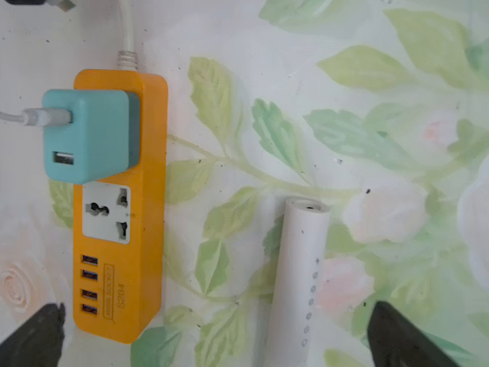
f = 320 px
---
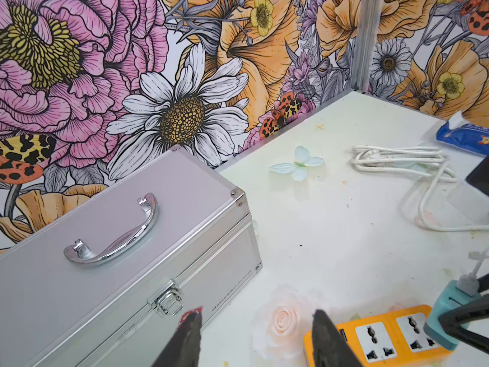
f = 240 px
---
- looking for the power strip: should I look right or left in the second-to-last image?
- left
